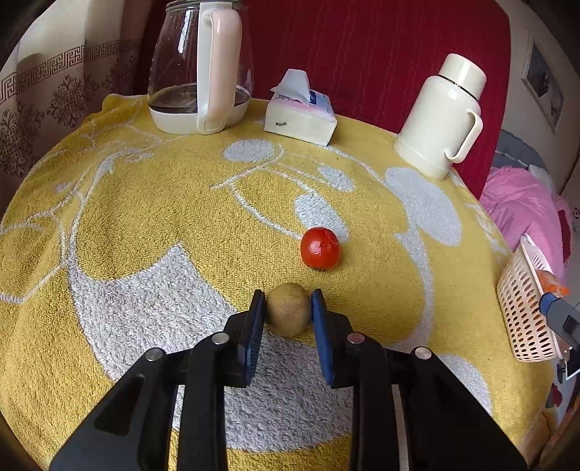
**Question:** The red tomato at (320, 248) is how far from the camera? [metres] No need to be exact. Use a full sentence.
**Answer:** The depth of the red tomato at (320, 248) is 0.14 metres.

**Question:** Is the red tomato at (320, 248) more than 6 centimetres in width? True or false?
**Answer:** False.

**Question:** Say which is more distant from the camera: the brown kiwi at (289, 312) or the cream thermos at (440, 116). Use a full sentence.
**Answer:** As for the brown kiwi at (289, 312) and the cream thermos at (440, 116), the farther away is the cream thermos.

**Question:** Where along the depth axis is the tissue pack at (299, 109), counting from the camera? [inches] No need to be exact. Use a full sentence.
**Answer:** The tissue pack at (299, 109) is at a depth of 10 inches.

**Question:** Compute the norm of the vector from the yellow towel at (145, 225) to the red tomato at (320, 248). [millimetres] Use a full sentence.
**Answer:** The distance separating the yellow towel at (145, 225) and the red tomato at (320, 248) is roughly 128 millimetres.

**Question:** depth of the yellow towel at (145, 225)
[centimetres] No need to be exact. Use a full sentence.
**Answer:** From where the picture was taken, the yellow towel at (145, 225) is about 14 centimetres away.

